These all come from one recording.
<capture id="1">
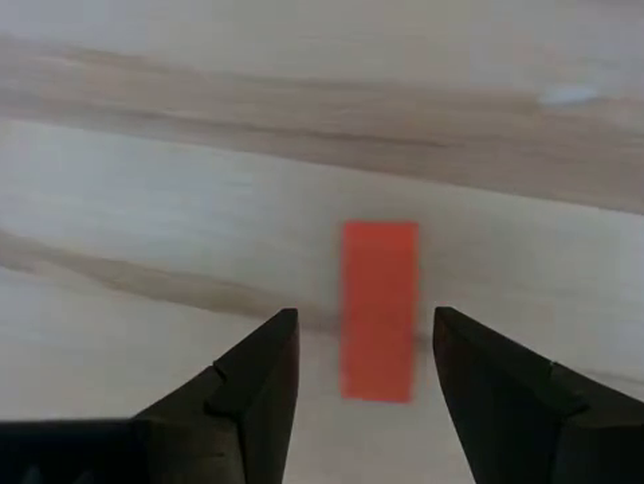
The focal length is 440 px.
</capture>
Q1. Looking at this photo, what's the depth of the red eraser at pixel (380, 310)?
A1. 0.13 meters.

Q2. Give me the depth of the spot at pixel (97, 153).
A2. 0.14 meters.

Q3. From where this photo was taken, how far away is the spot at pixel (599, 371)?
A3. 0.12 meters.

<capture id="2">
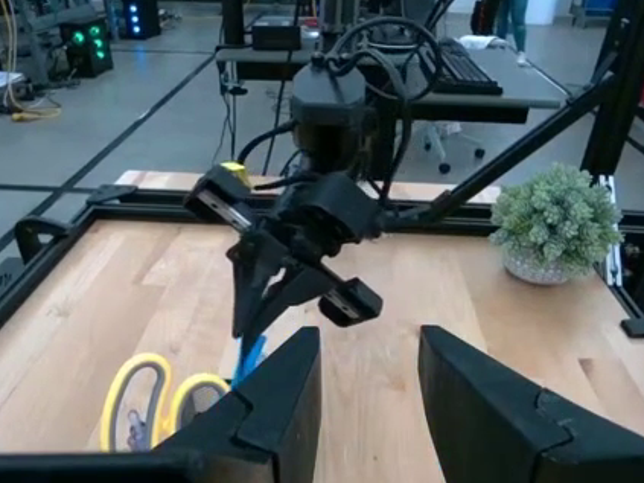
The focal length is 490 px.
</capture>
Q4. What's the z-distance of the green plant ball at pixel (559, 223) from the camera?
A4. 0.56 meters.

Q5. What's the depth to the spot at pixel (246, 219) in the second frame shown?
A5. 0.39 meters.

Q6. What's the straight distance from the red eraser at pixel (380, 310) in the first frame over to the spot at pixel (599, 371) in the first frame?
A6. 0.06 meters.

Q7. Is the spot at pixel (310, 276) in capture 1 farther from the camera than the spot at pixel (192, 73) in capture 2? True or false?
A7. False.

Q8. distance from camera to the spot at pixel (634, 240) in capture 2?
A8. 0.73 meters.

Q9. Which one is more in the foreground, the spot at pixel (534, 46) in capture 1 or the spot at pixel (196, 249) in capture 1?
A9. The spot at pixel (534, 46) in capture 1.

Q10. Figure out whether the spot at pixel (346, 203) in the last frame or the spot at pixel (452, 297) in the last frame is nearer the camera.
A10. The spot at pixel (346, 203) in the last frame.

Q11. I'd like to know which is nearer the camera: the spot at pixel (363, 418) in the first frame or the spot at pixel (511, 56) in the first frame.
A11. The spot at pixel (511, 56) in the first frame.

